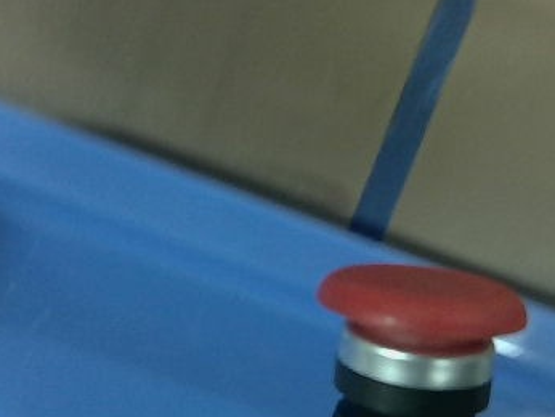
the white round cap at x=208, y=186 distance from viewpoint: No white round cap visible.
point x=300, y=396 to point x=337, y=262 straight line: 5 cm.
